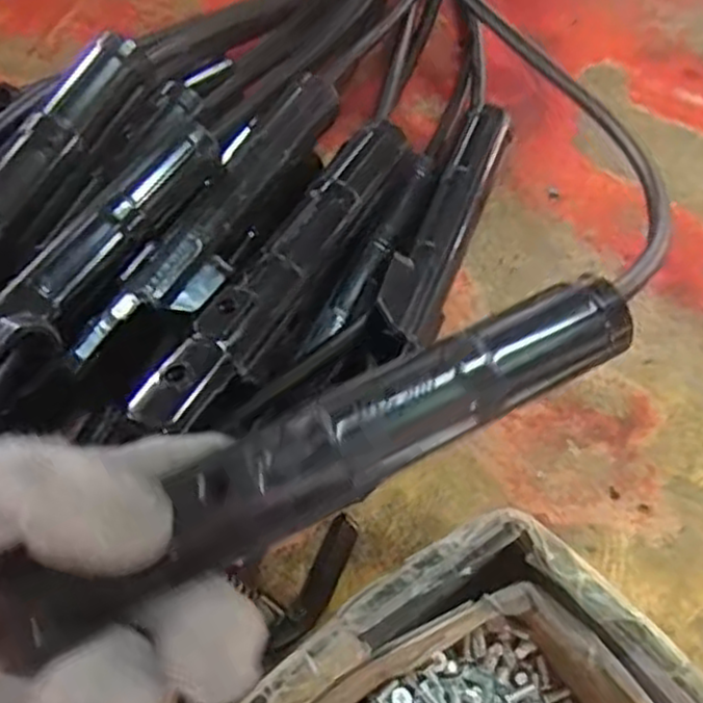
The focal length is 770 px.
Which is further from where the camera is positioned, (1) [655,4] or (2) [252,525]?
(1) [655,4]

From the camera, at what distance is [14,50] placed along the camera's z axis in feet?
1.463

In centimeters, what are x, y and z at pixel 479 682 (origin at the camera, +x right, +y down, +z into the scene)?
(5.0, 12.8, 29.7)

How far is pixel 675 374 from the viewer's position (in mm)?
393

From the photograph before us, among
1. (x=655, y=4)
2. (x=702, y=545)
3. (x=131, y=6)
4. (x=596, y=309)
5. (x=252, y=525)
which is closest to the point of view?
(x=252, y=525)

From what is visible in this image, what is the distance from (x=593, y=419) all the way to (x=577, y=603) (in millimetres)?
116

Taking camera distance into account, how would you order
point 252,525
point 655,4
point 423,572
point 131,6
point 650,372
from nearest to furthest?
point 252,525 < point 423,572 < point 650,372 < point 131,6 < point 655,4

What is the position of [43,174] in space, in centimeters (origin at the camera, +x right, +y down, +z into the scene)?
(-12.7, -7.3, 31.5)

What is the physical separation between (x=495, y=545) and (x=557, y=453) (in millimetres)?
99

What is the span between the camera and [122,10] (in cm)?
46.2

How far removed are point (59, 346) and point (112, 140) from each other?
105mm

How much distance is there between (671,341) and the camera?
403 millimetres

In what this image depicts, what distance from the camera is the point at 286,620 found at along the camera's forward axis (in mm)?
298

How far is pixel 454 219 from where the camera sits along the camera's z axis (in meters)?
0.366

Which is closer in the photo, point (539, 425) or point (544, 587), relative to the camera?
point (544, 587)

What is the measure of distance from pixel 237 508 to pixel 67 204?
176 mm

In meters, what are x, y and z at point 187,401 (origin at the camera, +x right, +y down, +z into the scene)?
(-0.060, 0.018, 0.280)

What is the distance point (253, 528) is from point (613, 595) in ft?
0.480

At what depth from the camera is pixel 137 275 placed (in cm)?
30.6

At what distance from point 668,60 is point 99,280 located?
0.390m

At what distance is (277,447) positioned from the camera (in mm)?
206

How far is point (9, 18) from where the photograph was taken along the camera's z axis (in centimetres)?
44.7
